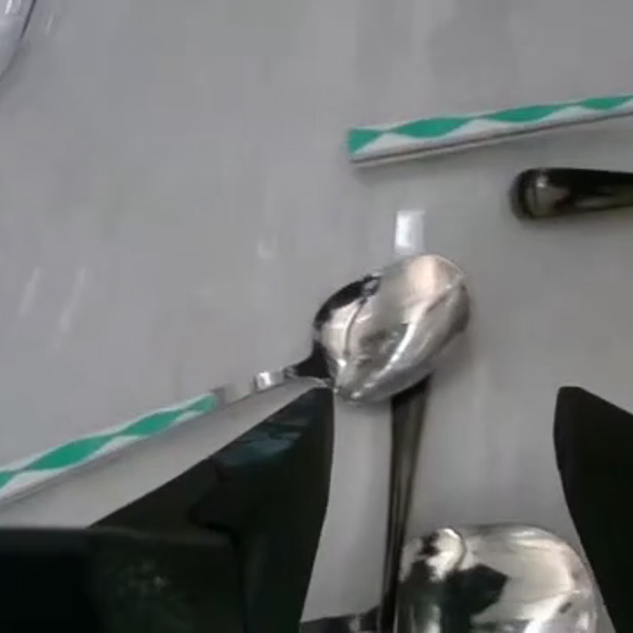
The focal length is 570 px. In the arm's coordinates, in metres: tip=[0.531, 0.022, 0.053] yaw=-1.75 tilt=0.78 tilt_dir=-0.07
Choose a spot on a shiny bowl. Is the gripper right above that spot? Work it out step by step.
Shiny bowl: pixel (498, 572)
Spot straight below the gripper: (445, 465)
Gap right in the image ≈ 0.011 m
Gap up in the image ≈ -0.026 m
Image right, in the arm's axes = (cos(yaw), sin(yaw)) = (cos(-1.75), sin(-1.75)) = (-0.178, -0.984)
Image up, in the arm's axes = (-sin(yaw), cos(yaw)) = (0.984, -0.178)
Move = gap right × image right + gap up × image up = 0.011 × (-0.178, -0.984) + (-0.026) × (0.984, -0.178) = (-0.028, -0.006) m
New position = tip + move = (0.531, 0.022) + (-0.028, -0.006) = (0.503, 0.016) m
Length of the move = √((-0.028)² + (-0.006)²) = 0.029 m
Lined up (within 0.02 m)? 0.029 ≥ 0.02, so no
